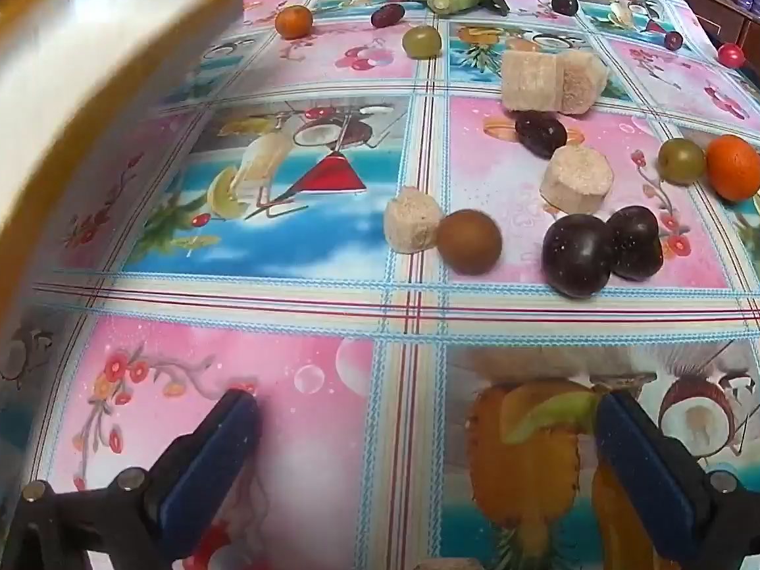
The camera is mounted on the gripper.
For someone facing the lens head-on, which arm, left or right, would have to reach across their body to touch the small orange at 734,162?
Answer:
right
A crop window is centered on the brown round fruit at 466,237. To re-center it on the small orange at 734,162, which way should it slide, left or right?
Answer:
right
